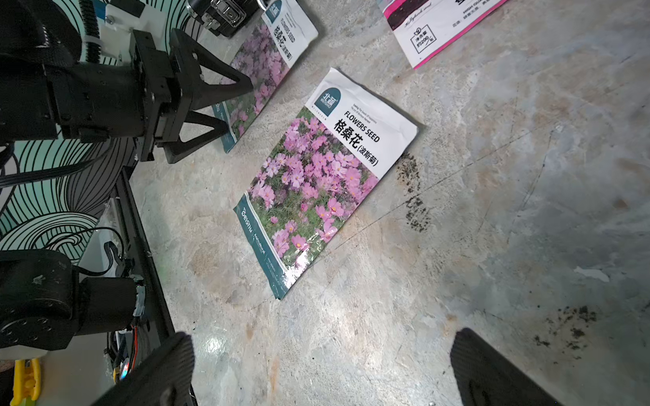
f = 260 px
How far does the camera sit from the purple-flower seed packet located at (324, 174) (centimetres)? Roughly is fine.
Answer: 22 cm from the camera.
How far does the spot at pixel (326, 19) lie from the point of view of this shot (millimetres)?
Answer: 265 mm, roughly.
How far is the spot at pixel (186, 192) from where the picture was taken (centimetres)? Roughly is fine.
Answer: Somewhere near 37 cm.
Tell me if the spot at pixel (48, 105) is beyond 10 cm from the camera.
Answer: Yes
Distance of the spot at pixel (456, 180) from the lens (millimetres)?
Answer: Approximately 168 mm.
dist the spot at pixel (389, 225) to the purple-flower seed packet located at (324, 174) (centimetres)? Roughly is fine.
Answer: About 7 cm.
